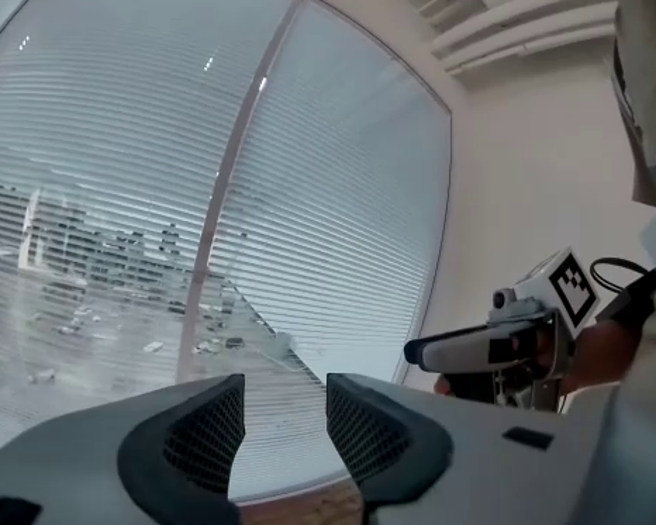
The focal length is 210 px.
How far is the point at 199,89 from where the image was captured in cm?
44.6

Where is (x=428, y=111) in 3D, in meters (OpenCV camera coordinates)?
(0.592, -0.840, 1.047)

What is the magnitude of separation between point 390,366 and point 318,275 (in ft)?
2.231

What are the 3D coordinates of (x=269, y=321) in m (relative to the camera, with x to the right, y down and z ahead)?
(-0.184, 0.191, 0.645)

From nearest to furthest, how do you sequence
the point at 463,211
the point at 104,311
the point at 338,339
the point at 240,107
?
the point at 104,311 < the point at 240,107 < the point at 338,339 < the point at 463,211

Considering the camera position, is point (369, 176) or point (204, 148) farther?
point (369, 176)

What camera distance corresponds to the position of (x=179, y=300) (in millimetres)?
471

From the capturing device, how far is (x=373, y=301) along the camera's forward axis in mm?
898

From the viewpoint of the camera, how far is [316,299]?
2.416 feet

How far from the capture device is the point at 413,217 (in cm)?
99.4

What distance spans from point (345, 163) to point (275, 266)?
0.458m

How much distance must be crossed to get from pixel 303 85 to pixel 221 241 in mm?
624

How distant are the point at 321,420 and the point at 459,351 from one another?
36.31 inches

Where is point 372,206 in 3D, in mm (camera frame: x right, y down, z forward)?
(179, -223, 844)

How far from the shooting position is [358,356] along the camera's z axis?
0.888 meters

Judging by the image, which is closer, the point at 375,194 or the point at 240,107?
the point at 240,107

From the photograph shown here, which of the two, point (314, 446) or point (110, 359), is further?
point (314, 446)

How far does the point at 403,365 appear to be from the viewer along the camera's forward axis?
1085 millimetres

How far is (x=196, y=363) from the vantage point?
1.684 feet

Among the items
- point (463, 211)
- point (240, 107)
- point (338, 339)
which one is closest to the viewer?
point (240, 107)

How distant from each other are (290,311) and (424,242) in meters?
0.766

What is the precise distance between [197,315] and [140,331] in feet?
0.552

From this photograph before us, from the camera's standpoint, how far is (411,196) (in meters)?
0.979
